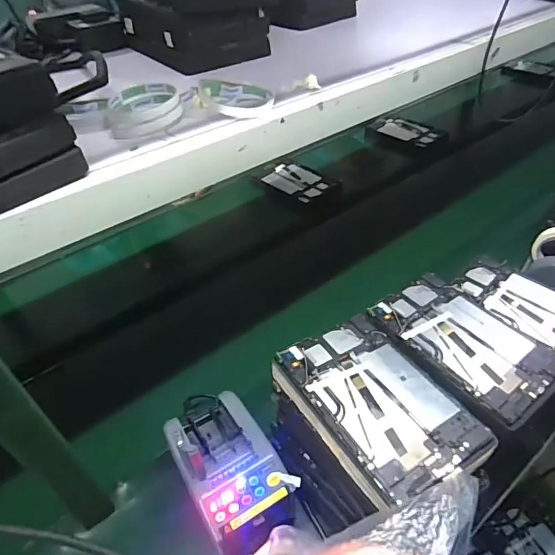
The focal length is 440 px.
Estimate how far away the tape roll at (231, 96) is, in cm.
53.5
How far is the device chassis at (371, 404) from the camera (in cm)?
53.4
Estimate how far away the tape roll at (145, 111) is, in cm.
50.9
